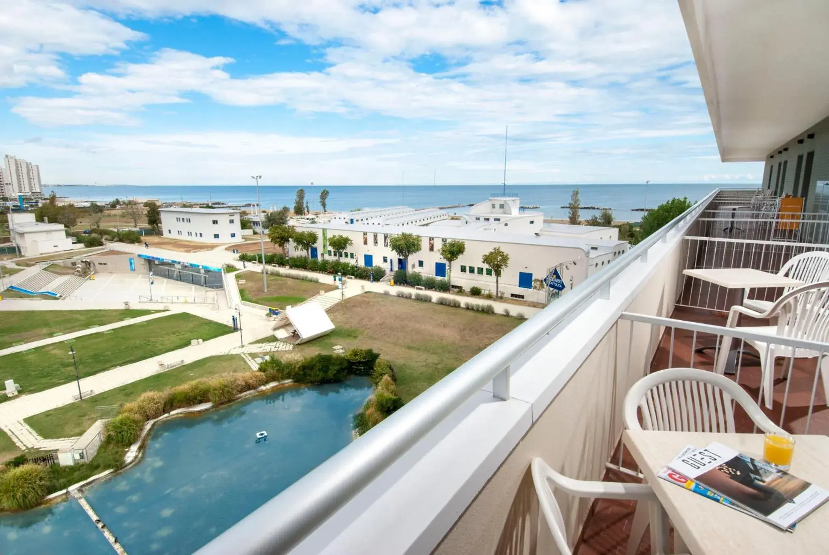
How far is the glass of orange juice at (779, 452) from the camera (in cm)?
103.2
